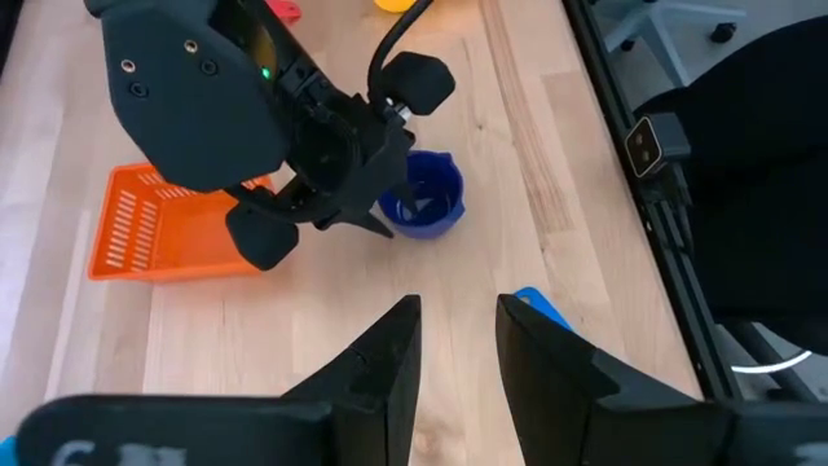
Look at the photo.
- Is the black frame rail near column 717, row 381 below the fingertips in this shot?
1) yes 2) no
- 1) yes
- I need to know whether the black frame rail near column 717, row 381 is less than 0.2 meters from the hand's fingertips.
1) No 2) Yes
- 1) No
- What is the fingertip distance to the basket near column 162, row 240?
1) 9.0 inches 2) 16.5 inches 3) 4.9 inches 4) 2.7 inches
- 2) 16.5 inches
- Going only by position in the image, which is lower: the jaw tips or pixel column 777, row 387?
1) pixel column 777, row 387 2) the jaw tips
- 1) pixel column 777, row 387
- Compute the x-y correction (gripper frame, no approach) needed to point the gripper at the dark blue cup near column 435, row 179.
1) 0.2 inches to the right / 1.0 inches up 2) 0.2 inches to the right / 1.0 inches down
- 2) 0.2 inches to the right / 1.0 inches down
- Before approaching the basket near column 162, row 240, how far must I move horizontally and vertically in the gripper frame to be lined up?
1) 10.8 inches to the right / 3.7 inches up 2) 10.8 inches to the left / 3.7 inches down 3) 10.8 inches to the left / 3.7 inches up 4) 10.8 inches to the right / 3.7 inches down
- 2) 10.8 inches to the left / 3.7 inches down
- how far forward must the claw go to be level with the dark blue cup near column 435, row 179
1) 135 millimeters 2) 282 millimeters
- 2) 282 millimeters
